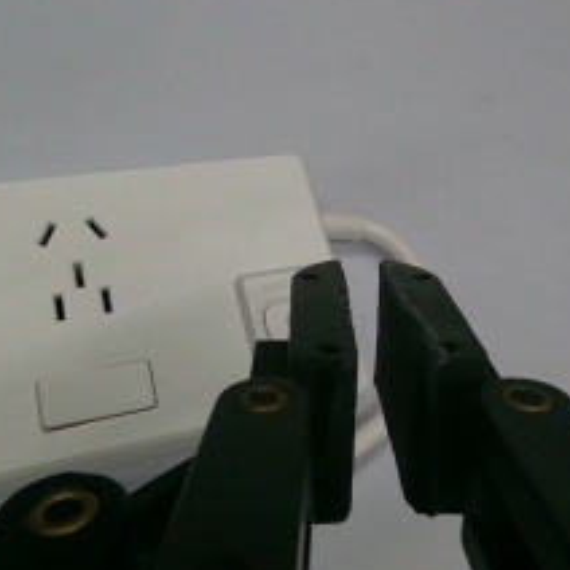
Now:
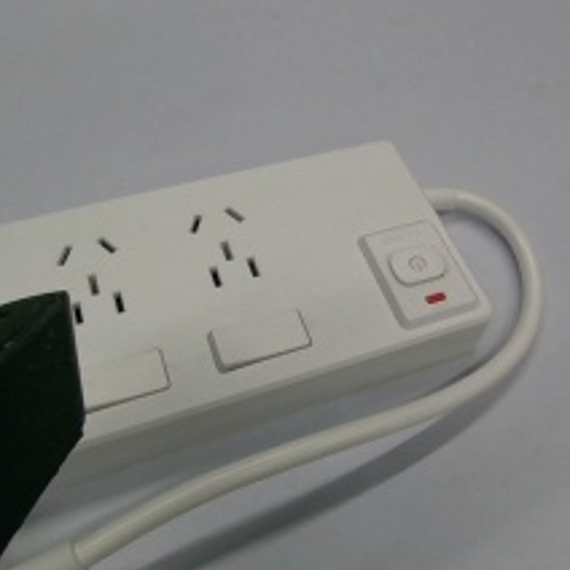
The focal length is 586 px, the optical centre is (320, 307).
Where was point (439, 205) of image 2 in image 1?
[342, 235]
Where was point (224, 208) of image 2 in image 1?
[86, 217]
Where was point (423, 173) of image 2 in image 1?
[335, 189]
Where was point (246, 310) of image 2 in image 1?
[88, 354]
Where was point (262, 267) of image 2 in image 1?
[117, 301]
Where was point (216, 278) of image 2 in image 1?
[60, 309]
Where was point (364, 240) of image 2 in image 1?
[241, 282]
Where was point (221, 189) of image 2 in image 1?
[87, 192]
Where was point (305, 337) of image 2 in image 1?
[150, 396]
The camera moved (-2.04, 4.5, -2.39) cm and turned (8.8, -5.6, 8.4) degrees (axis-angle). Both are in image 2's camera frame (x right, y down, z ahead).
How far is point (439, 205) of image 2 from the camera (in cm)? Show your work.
In image 1: (342, 235)
Lens distortion: small
Corrected for the turn = (342, 235) rotated by (-8.8, 5.6, -8.4) degrees = (395, 318)
Disparity in y = 318 − 205 = 113 px
Pixels from centre = 318 − 307 = 11 px
Depth = (focal length × move down − pixels from centre × move ahead) ÷ disparity = (586 × 4.5 − 11 × (-2.39)) ÷ 113 = (2637 − (-26.29)) ÷ 113 = 2663.29 ÷ 113 = 23.6 cm
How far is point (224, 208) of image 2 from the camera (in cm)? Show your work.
In image 1: (86, 217)
Lens distortion: small
Corrected for the turn = (86, 217) rotated by (-8.8, 5.6, -8.4) degrees = (148, 338)
Disparity in y = 338 − 208 = 130 px
Pixels from centre = 338 − 307 = 31 px
Depth = (focal length × move down − pixels from centre × move ahead) ÷ disparity = (586 × 4.5 − 31 × (-2.39)) ÷ 130 = (2637 − (-74.09)) ÷ 130 = 2711.09 ÷ 130 = 20.9 cm
